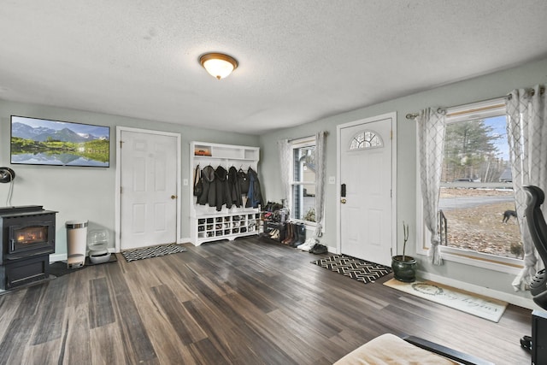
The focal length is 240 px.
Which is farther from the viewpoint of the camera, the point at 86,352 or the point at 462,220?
the point at 462,220

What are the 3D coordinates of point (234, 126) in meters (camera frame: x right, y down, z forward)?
(-0.84, -1.20, 5.21)

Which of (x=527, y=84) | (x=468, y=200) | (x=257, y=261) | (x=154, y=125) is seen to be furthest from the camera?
(x=154, y=125)

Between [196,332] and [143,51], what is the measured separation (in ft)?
8.27

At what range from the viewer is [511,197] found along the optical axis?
8.47 ft

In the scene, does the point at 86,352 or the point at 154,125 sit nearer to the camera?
the point at 86,352

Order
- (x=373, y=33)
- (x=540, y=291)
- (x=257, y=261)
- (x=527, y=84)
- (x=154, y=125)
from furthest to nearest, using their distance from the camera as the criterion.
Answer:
(x=154, y=125) → (x=257, y=261) → (x=527, y=84) → (x=373, y=33) → (x=540, y=291)

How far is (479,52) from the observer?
7.23ft

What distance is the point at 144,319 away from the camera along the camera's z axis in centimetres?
221

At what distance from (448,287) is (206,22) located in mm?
3704

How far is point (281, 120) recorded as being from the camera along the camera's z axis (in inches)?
183

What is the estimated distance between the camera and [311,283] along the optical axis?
302 cm

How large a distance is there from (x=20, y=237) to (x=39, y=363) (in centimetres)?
205

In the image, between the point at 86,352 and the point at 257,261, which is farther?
the point at 257,261

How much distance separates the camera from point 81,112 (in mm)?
4008

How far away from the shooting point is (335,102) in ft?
11.8

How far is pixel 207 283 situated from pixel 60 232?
8.84ft

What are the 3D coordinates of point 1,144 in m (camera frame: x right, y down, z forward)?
(-3.87, -0.53, 3.44)

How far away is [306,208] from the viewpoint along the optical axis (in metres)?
5.20

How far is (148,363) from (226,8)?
251 cm

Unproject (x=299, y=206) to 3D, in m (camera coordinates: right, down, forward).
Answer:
(0.57, 0.52, 5.29)

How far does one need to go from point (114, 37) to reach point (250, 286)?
2818 millimetres

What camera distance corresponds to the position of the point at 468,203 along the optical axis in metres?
2.88
